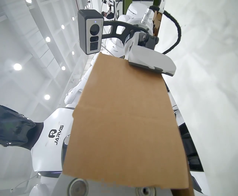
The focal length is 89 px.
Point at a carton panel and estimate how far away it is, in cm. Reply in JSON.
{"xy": [126, 115], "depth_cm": 6.6}
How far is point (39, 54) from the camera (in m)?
3.38
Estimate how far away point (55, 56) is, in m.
4.28
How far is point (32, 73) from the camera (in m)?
3.25
